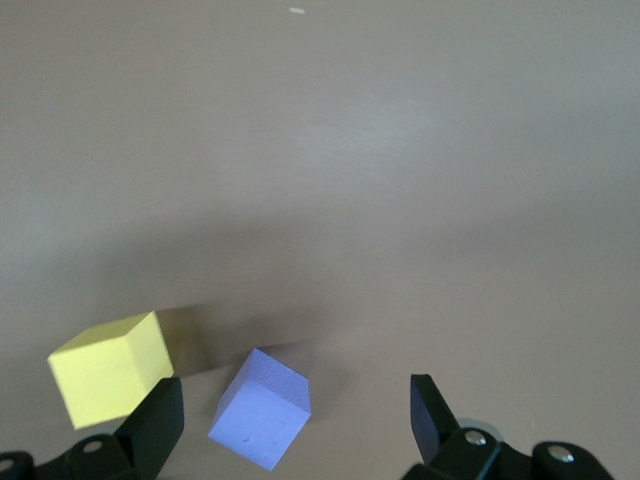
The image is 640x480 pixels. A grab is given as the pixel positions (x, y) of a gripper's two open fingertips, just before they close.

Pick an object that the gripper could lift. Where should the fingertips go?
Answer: [[103, 320], [134, 406]]

